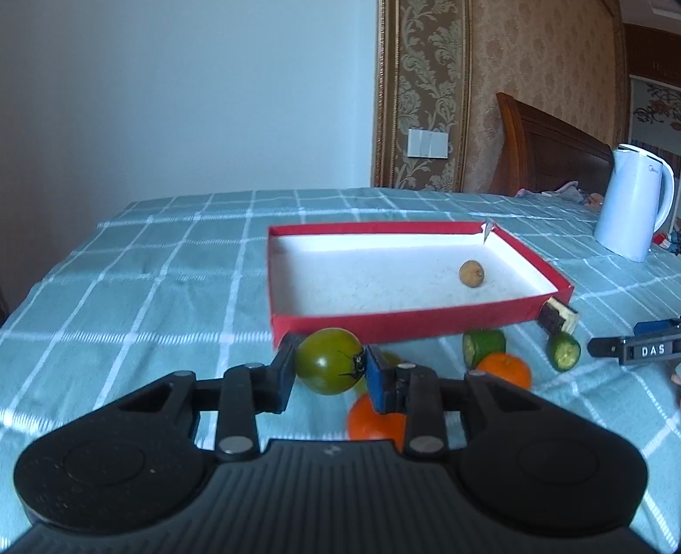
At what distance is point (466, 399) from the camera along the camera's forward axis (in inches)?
3.48

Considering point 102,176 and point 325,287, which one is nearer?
point 325,287

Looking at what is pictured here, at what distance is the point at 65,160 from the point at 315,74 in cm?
73.9

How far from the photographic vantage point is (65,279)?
0.306 m

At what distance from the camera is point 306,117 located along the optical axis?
844 mm

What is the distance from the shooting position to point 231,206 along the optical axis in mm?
573

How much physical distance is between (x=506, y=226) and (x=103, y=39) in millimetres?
1057

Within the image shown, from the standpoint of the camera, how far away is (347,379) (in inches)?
5.50

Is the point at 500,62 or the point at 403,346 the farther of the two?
the point at 500,62

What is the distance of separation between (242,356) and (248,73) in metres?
0.787

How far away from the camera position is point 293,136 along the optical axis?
85.6 cm

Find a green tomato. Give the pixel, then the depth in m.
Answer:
(328,360), 0.138 m

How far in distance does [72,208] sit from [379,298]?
858mm

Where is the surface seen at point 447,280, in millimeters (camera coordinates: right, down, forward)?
(121, 4, 355)

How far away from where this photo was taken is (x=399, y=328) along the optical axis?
250mm

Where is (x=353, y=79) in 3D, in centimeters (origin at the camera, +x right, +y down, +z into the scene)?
(4.3, -59.1, 84.6)

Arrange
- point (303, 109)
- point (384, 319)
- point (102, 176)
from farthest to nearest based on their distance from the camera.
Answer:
point (303, 109), point (102, 176), point (384, 319)

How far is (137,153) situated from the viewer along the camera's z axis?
2.235 feet
